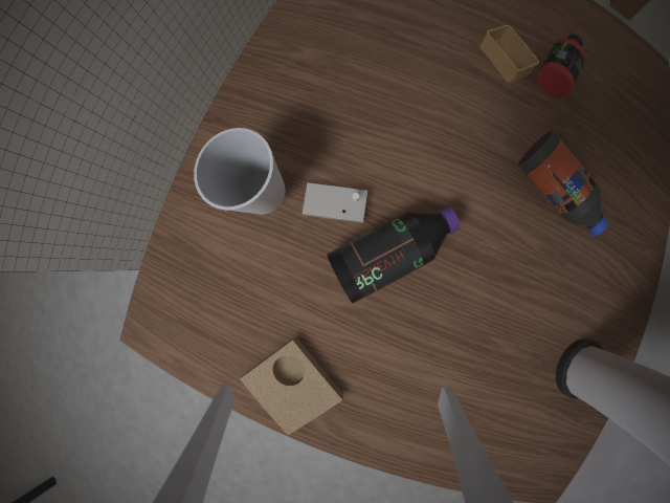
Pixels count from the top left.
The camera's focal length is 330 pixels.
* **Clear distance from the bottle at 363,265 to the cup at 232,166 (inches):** 3.4
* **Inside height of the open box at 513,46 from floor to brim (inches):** 1.3
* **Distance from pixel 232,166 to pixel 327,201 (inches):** 4.8
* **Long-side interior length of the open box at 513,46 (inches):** 2.9
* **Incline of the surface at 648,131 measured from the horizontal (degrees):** 0
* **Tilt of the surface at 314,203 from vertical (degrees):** 90
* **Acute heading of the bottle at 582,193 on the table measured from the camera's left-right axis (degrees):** 45
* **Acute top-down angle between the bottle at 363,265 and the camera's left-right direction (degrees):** 28
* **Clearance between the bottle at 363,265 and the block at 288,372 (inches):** 3.4
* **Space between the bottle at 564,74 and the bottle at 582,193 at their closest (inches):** 3.8
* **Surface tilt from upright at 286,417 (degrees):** 90
